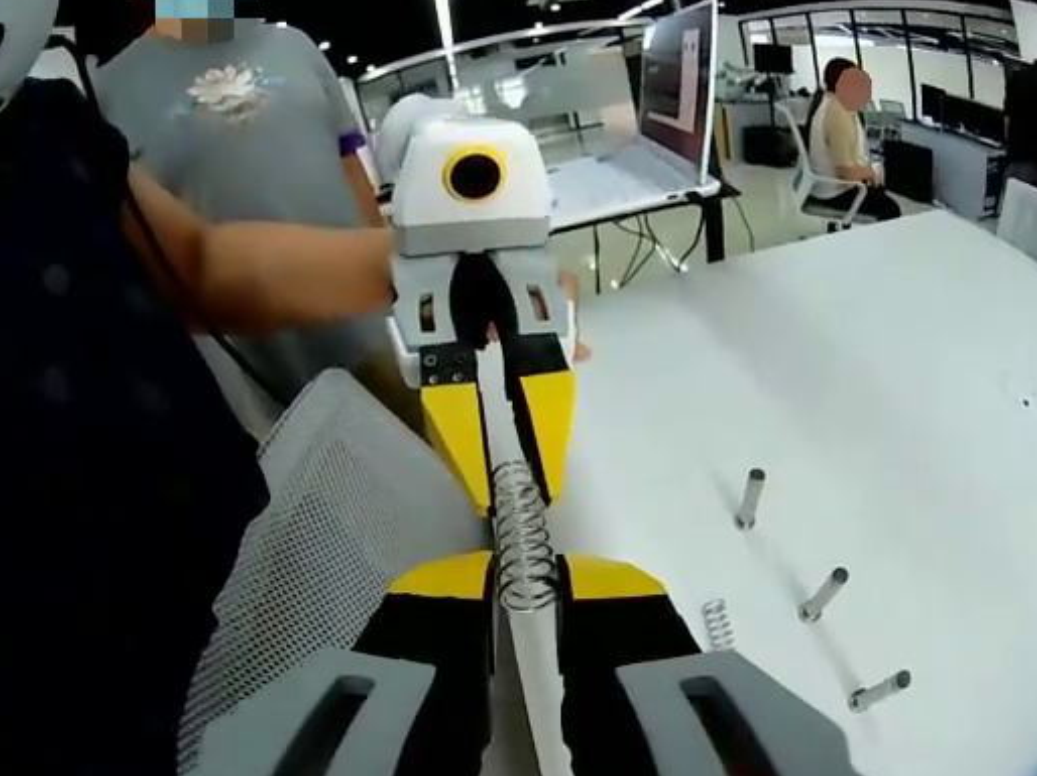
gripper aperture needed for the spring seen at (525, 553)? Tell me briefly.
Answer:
Just about 1.6 centimeters.
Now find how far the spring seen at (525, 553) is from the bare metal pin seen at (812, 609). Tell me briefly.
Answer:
About 21.8 centimeters.
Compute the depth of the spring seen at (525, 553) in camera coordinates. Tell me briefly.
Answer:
Close to 11.5 centimeters.
